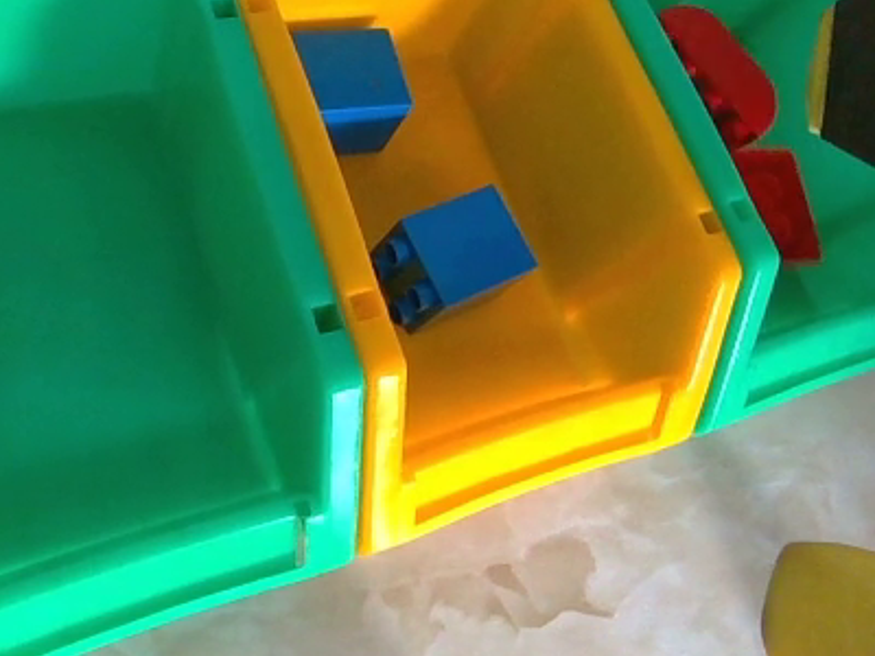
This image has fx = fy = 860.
Is the hand placed to the left of the empty green bin at <40, 285>?
no
Taking the orange bin at <609, 176> as the fixed target, in which direction, right or left, must the empty green bin at <40, 285> travel within the frame?
right
